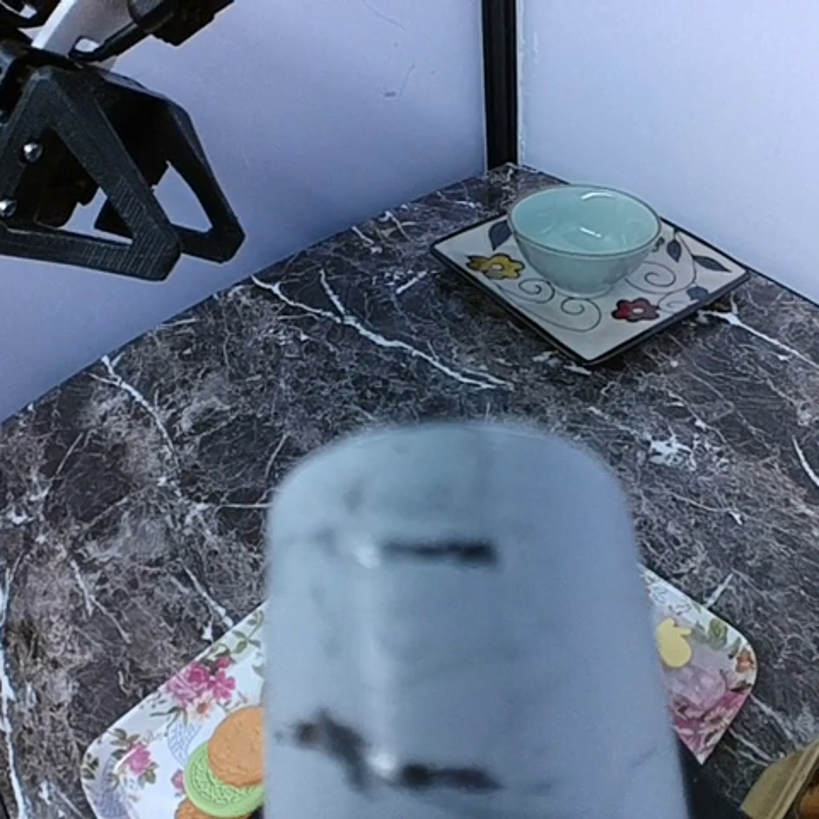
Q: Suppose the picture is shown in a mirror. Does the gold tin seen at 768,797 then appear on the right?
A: no
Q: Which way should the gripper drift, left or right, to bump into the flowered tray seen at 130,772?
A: left
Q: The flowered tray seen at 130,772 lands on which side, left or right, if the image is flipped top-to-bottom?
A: left
